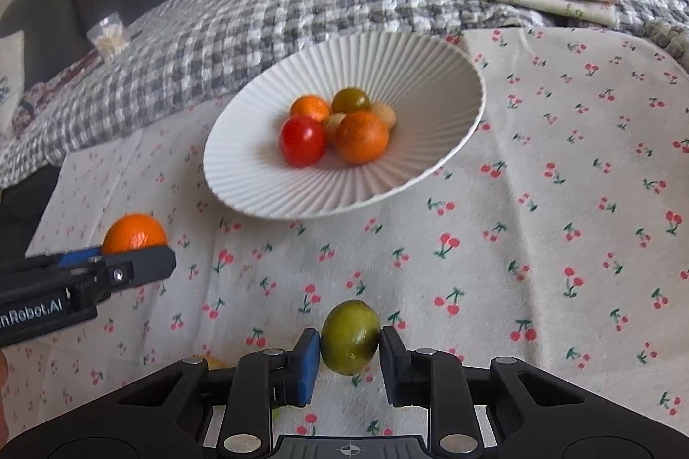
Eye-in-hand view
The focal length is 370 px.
What vertical direction in the picture is the red tomato near [302, 140] from the green fruit near [350, 336], up or down?
A. up
B. down
Answer:
A
In the wrist camera's frame, what's the left/right, up/down and forward/back translation from the plate near [400, 69] to the red tomato near [302, 140]?
A. 7 cm right; 7 cm up; 3 cm back
B. 7 cm left; 7 cm down; 3 cm back
C. 7 cm right; 7 cm down; 3 cm back
D. 7 cm left; 7 cm up; 3 cm back
Answer:
B
Is the red tomato near [302, 140] over 6.3 cm wide?
A. Yes
B. No
Answer:
B
